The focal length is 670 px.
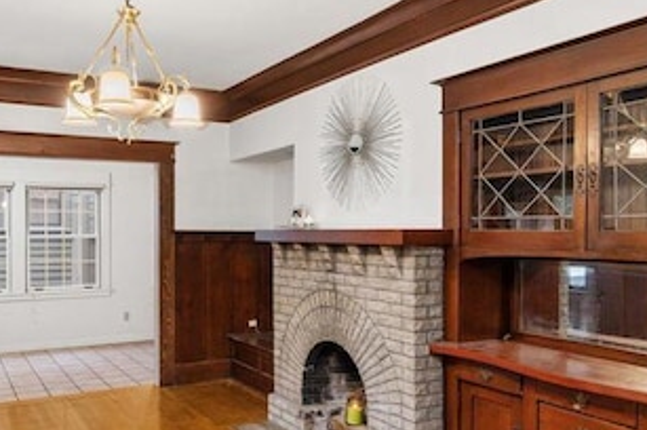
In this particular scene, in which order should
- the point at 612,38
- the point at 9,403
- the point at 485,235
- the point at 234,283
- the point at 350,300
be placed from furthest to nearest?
the point at 234,283
the point at 9,403
the point at 350,300
the point at 485,235
the point at 612,38

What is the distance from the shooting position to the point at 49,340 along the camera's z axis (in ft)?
26.6

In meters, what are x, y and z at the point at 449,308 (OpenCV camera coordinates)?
(0.70, 0.53, 3.72)

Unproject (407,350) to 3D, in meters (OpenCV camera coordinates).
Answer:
(0.46, 0.76, 3.68)

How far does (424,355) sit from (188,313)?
316cm

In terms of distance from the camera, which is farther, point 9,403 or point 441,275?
point 9,403

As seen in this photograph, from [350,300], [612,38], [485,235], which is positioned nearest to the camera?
[612,38]

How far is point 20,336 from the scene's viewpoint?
7926 mm

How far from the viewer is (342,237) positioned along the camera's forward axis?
4.10 m

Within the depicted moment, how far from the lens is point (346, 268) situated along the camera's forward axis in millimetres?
4248

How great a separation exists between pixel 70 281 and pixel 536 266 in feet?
21.2

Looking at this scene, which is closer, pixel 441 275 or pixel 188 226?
pixel 441 275

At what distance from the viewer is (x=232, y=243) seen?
6.49 m

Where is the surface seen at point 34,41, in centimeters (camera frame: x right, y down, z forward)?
(-202, -121, 463)

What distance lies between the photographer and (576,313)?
11.4 ft

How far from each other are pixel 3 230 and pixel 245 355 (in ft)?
12.5

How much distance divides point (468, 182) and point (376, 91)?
1.02m

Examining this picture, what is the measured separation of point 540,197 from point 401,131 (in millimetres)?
1080

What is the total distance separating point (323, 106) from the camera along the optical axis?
491 centimetres

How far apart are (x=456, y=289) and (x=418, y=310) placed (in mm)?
238

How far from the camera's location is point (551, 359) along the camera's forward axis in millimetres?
3267

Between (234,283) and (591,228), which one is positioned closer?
(591,228)

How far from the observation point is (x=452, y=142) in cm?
374
